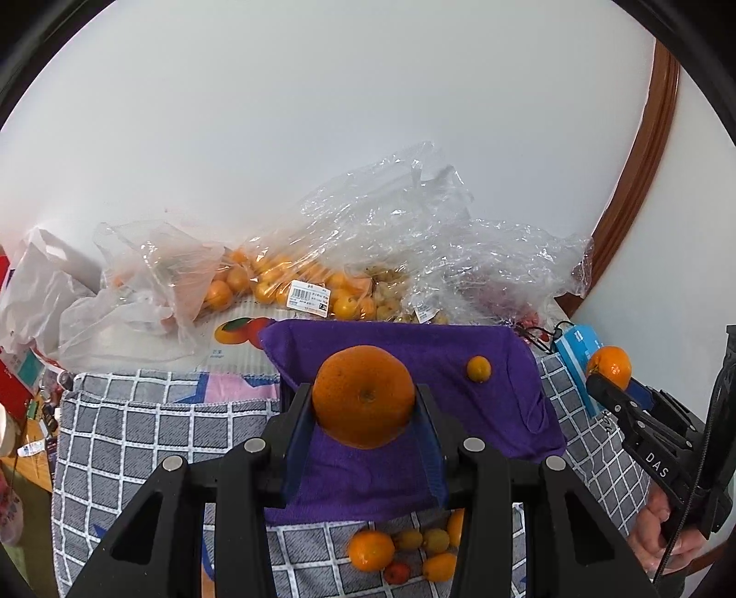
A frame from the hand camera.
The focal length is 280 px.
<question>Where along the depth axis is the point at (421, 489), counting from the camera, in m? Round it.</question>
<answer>About 0.24 m from the camera.</answer>
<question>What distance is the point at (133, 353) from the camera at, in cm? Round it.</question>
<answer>About 26 cm.</answer>
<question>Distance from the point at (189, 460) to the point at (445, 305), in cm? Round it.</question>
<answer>Around 35 cm, point to point.</answer>
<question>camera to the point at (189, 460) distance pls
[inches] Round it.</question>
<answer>8 in.</answer>
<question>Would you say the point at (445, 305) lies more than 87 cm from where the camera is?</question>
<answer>no</answer>
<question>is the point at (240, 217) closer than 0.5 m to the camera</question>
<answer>yes</answer>
